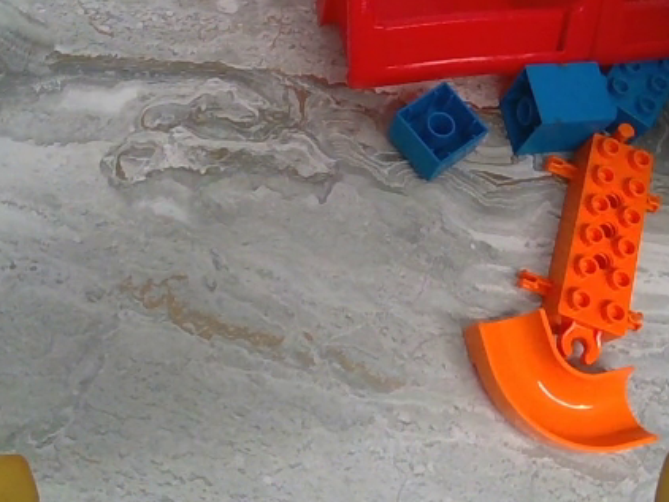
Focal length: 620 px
### Is the distance from the camera to the long orange brick seen at [604, 238] smaller than the distance from the camera to pixel [80, 472]?
Nope

### Let me know the depth of pixel [652, 281].
About 299mm

### Find the depth of pixel [248, 43].
About 309mm

### what depth is pixel [206, 121] at
About 291mm

### Report the depth value at pixel [641, 475].
About 266mm

### Estimate how far from the lens pixel [352, 296] is.
About 274mm

### What's the distance between pixel [248, 43] and the long orange brick seen at [604, 238]?
About 194mm

### Tell me how far it is between pixel [641, 475] and pixel [80, 472].
About 232mm

